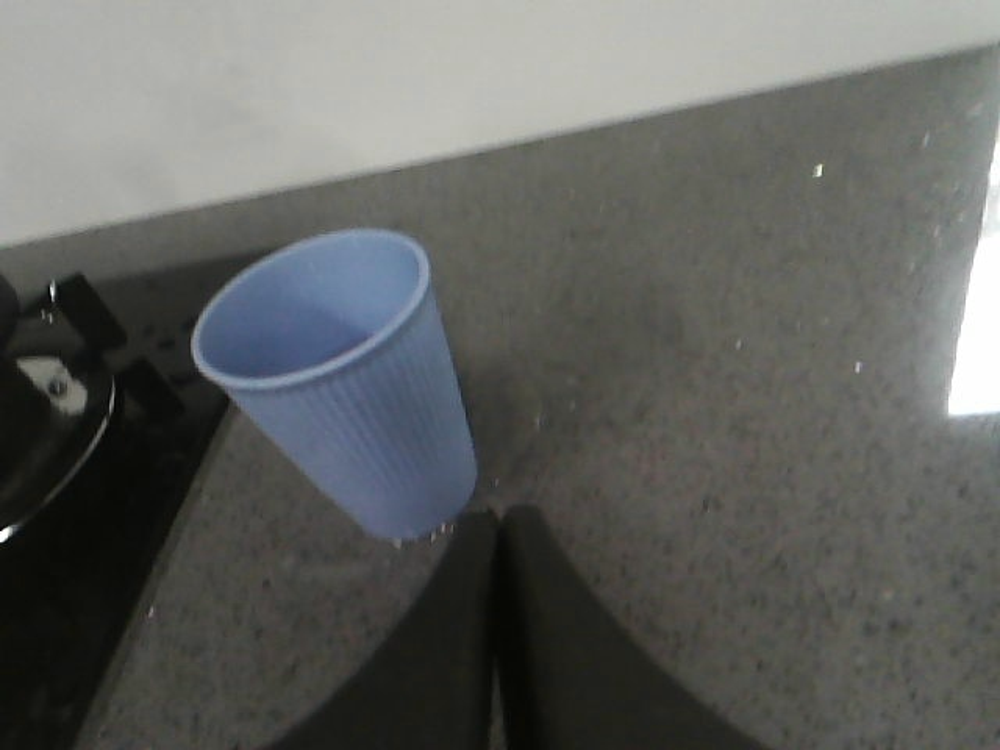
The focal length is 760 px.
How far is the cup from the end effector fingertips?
About 20.1 centimeters.

